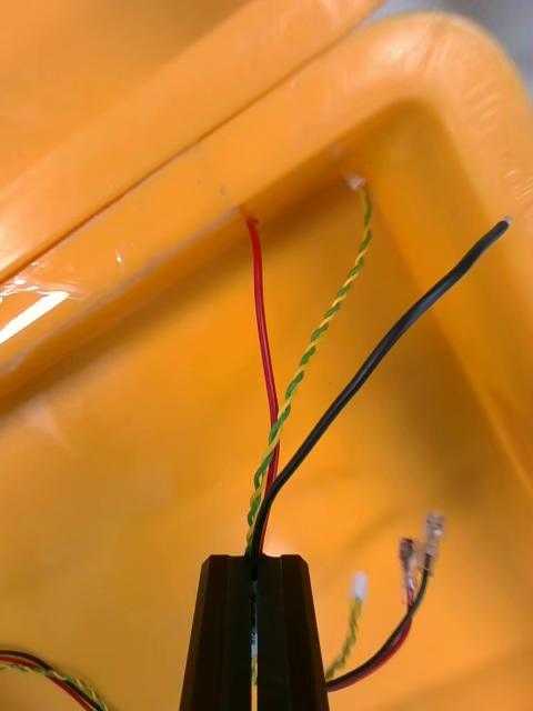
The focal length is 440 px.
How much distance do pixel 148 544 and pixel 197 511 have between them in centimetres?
2.9

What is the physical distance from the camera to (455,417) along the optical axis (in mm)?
176

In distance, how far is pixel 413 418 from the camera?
6.93 inches

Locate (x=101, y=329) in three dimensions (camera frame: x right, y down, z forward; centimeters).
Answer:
(-5.8, -1.0, 16.4)

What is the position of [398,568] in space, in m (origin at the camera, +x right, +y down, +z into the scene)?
(0.063, 0.095, 0.195)

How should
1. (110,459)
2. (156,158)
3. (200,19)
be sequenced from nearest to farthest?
(156,158) → (200,19) → (110,459)

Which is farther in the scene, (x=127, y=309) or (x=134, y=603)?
(x=134, y=603)

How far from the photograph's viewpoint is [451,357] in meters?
0.169

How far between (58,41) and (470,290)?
6.06 inches

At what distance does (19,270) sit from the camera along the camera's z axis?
0.098m

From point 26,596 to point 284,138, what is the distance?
0.739 ft

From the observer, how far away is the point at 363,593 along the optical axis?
197 millimetres

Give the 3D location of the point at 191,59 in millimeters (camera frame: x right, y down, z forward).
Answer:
(-13, -59, 86)

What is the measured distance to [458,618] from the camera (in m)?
0.201

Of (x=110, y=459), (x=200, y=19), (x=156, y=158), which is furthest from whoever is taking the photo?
(x=110, y=459)

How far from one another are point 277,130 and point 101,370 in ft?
0.388

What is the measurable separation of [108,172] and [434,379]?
0.450 feet

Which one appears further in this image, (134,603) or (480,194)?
(134,603)

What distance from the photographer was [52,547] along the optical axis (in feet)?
0.642

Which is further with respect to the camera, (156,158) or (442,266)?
(442,266)

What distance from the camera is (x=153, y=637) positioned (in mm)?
208

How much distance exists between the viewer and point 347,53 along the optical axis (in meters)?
0.085

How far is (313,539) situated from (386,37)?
0.586 feet
